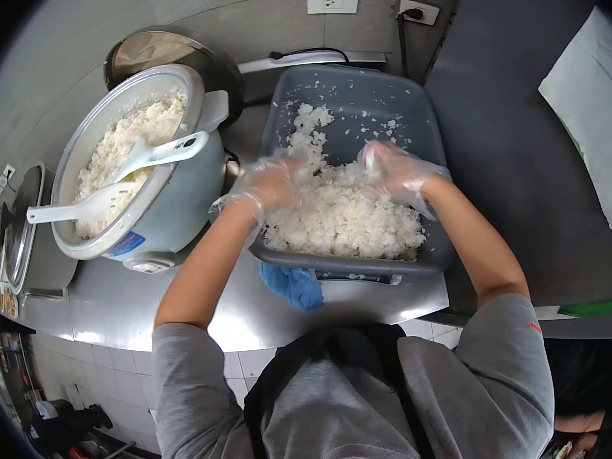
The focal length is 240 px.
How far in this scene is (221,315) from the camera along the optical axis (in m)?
0.49

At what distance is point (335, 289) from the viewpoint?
48.7 centimetres

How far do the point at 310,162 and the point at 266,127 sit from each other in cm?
14.8

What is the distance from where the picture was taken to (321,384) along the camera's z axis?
0.22 meters

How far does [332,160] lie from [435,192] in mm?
321

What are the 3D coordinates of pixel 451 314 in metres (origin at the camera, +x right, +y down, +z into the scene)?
(0.414, 0.242, 0.544)

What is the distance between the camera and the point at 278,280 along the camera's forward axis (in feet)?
1.48

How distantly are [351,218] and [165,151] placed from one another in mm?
336

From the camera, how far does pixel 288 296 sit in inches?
17.68

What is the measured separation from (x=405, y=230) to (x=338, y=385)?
330 mm

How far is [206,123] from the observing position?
349mm

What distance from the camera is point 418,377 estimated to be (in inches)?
7.17

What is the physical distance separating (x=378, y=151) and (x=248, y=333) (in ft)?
1.48

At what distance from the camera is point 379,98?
0.55 meters

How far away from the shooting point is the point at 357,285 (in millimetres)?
485

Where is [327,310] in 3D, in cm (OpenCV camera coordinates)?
(4.3, 16.9, 47.1)

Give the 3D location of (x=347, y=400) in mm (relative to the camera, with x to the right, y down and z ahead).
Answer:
(41, 178, 194)
